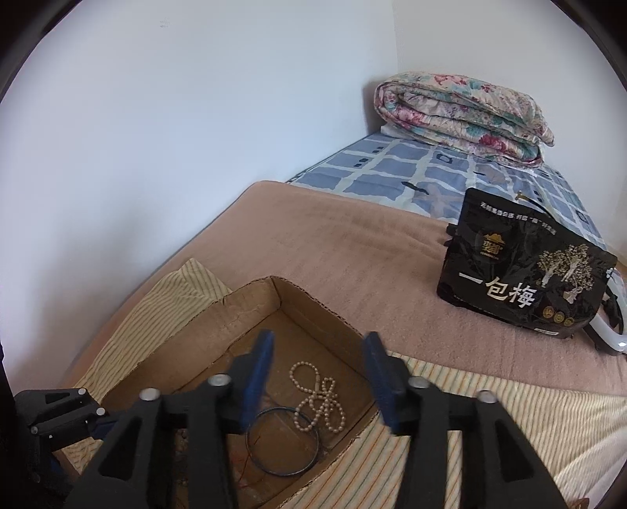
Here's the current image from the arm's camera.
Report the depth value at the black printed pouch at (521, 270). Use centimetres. Around 19.4 cm.
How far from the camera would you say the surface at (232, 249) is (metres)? Maybe 0.385 m.
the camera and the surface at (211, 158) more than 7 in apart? yes
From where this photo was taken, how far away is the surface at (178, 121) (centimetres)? That's 31.0 cm.
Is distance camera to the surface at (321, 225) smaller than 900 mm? yes
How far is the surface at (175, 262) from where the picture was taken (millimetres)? Roughly 380 mm.
